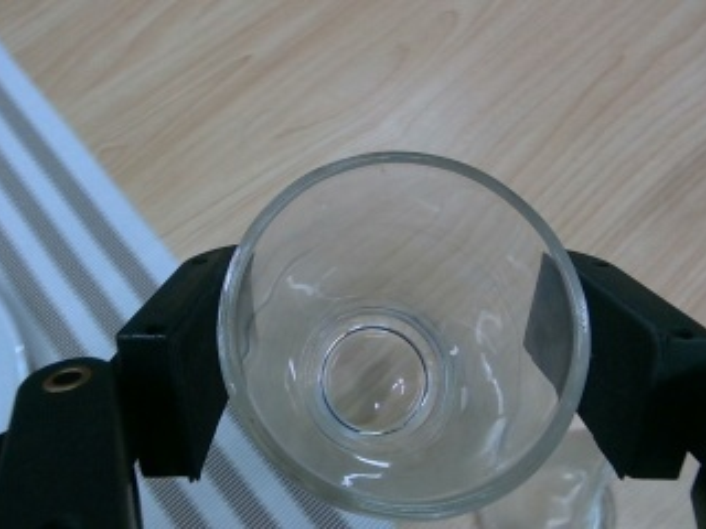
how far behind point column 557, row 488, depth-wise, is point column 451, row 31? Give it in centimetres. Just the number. 8.9
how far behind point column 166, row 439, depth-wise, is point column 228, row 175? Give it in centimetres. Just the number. 18.7
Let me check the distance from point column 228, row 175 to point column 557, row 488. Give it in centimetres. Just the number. 22.0
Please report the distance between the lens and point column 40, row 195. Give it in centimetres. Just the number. 25.8
